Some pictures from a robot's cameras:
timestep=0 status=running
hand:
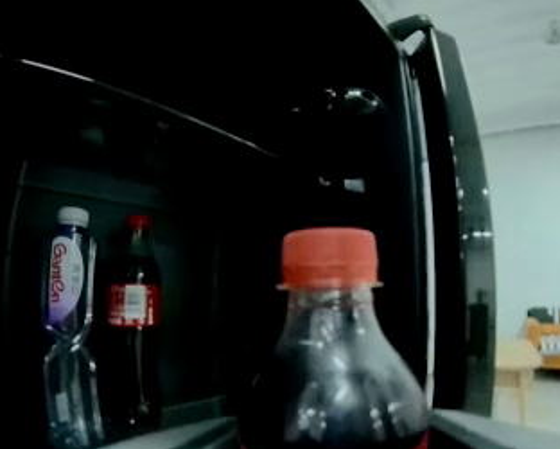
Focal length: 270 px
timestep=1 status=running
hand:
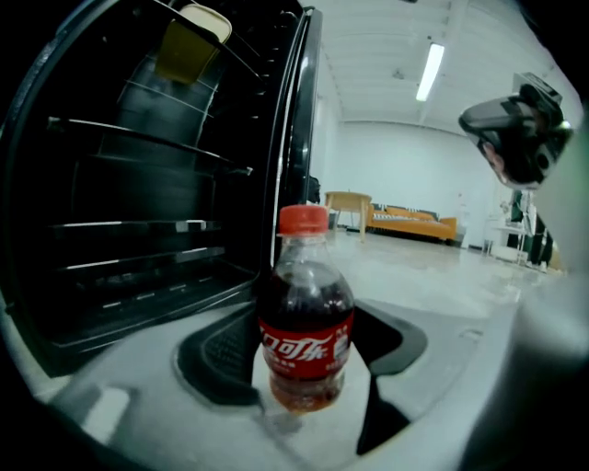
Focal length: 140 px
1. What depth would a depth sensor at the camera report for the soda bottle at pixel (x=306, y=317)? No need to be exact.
Approx. 8 centimeters
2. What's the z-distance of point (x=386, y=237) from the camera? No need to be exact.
Approx. 205 centimeters
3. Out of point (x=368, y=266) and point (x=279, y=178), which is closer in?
Point (x=279, y=178)
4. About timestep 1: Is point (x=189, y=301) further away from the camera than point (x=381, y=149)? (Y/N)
N
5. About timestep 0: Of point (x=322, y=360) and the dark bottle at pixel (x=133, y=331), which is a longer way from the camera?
The dark bottle at pixel (x=133, y=331)
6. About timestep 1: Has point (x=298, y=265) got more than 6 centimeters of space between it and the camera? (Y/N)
Y
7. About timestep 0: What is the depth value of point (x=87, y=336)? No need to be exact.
Approx. 23 centimeters
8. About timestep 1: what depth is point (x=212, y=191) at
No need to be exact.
Approx. 30 centimeters
